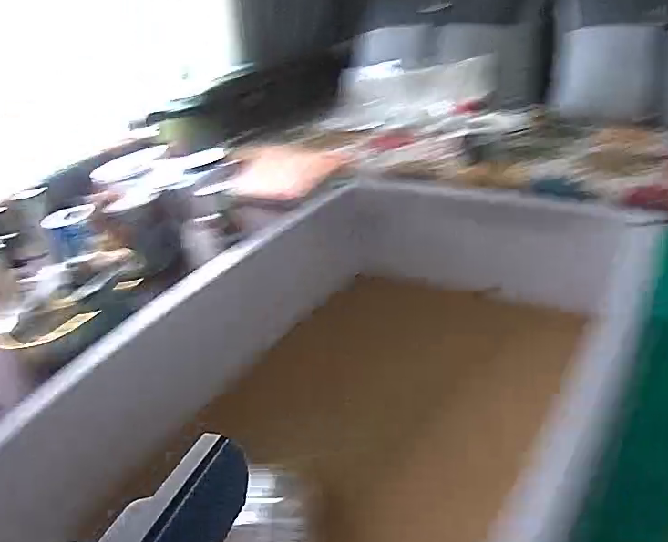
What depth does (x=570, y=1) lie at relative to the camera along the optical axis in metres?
1.25

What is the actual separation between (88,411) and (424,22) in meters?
1.40

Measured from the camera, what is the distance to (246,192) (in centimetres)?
105.9

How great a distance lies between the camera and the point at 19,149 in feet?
5.49

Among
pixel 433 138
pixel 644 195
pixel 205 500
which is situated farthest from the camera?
pixel 433 138

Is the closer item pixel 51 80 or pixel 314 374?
pixel 314 374

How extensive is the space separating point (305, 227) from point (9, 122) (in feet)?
5.28

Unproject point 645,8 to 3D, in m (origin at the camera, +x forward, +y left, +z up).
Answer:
(1.091, -0.710, 0.647)

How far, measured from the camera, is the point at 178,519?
0.288 ft

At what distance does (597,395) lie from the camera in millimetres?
257

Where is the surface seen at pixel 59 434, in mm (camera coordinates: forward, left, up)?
(359, 203, -112)

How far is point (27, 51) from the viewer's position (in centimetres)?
158.7

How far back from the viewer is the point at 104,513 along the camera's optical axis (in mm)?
376

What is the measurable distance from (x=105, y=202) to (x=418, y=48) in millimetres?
957

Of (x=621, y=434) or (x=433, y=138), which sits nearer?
(x=621, y=434)

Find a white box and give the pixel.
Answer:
[619, 280]

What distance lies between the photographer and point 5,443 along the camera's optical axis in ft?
1.06

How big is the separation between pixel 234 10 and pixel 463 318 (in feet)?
5.15
